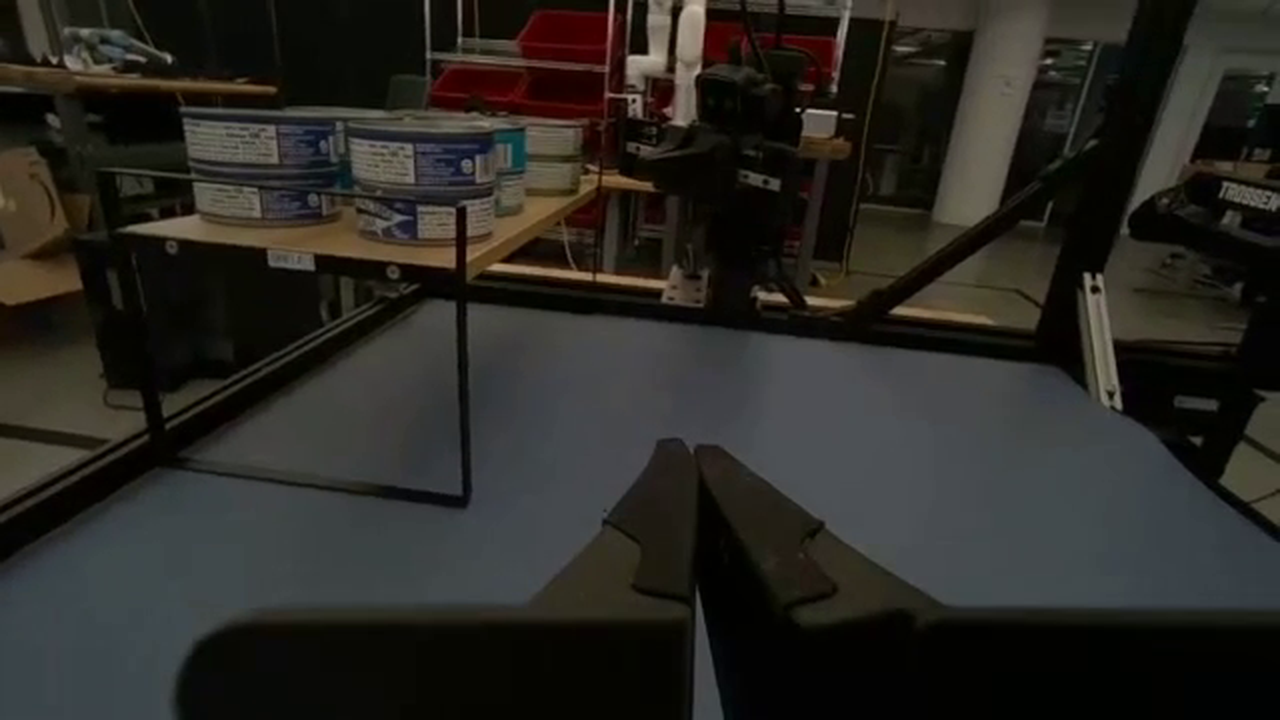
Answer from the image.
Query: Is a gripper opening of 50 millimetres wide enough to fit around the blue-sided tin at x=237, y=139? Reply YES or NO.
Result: YES
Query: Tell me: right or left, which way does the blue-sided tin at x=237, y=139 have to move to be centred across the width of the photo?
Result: Right
